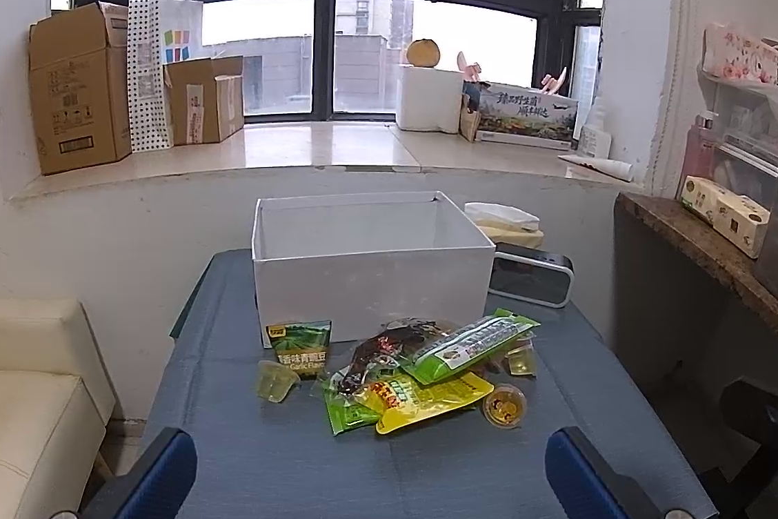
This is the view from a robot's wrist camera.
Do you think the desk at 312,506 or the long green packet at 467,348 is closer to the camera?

desk

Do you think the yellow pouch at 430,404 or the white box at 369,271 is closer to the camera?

yellow pouch

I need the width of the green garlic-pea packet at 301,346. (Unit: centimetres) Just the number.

6.0

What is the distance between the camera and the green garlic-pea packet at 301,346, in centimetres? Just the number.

45.0

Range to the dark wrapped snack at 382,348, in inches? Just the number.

17.9

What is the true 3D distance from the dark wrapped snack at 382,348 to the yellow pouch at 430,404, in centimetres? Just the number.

9.0

